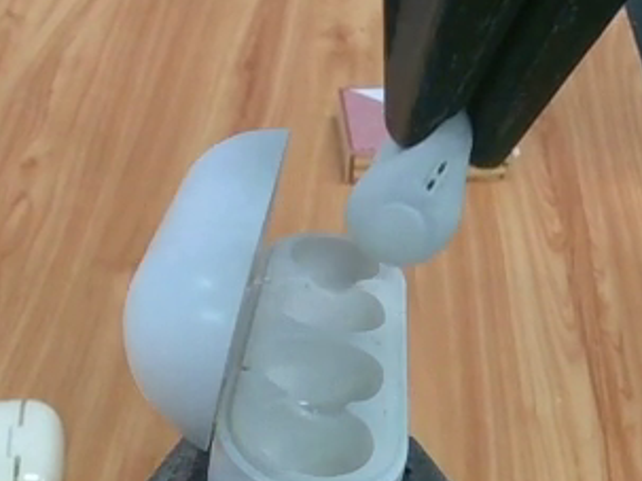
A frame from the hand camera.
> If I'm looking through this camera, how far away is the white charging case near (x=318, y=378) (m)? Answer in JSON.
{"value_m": 0.124}
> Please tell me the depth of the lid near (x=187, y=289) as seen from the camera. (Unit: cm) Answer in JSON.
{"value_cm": 10.6}
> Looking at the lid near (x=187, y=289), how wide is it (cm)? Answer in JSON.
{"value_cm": 1.3}
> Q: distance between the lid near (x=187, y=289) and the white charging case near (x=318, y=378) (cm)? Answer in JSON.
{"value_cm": 2.6}
